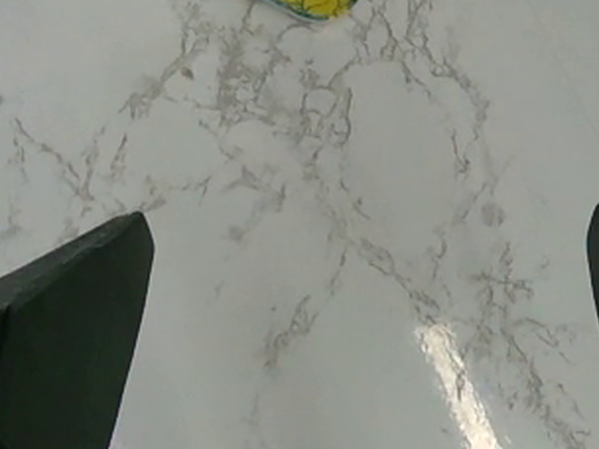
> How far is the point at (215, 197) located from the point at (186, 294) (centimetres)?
4.9 centimetres
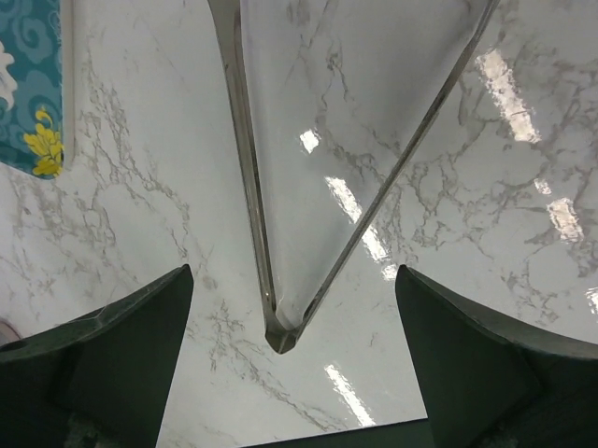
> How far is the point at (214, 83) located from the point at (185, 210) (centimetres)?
9.1 centimetres
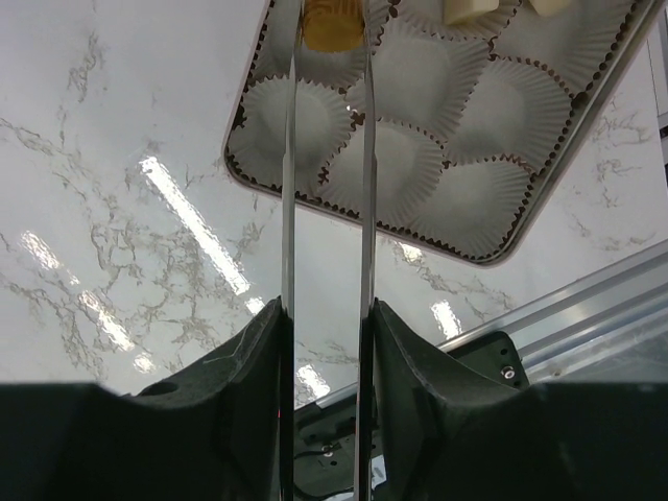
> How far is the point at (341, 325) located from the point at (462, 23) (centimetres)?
22.0 centimetres
